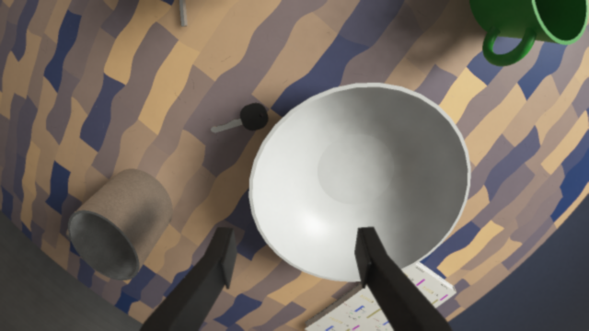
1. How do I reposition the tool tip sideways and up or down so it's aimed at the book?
Right: 3.9 in; down: 9.2 in.
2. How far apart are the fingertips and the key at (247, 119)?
5.9 in.
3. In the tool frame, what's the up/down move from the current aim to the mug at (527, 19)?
Up: 5.4 in.
